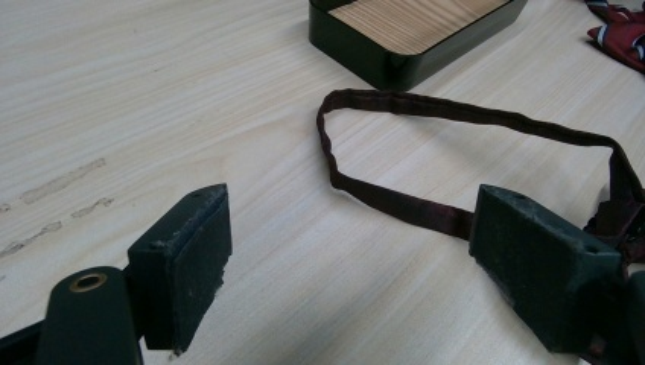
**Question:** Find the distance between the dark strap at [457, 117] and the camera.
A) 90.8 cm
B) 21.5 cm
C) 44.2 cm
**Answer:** B) 21.5 cm

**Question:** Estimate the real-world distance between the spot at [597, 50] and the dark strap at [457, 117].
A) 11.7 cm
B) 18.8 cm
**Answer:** B) 18.8 cm

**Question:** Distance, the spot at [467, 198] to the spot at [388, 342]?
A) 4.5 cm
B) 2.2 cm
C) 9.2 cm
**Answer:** C) 9.2 cm

